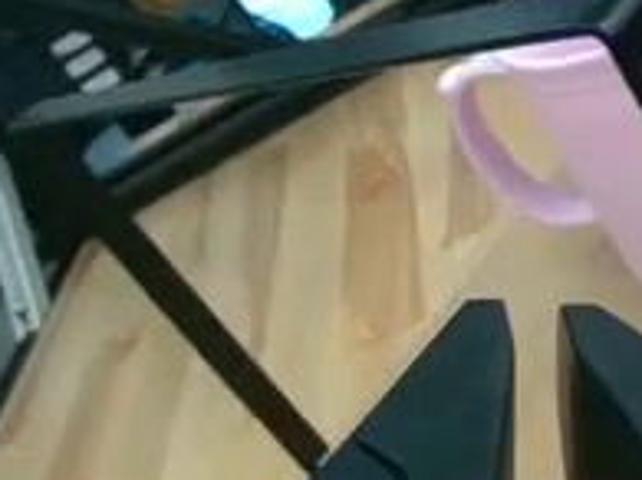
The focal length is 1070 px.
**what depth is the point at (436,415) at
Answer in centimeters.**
7.9 centimeters

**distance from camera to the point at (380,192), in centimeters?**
59.1 centimeters

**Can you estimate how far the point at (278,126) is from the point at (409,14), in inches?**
4.9 inches

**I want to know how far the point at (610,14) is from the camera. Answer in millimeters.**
122 millimeters

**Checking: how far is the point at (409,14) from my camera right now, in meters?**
0.766 meters

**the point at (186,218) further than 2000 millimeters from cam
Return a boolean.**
False

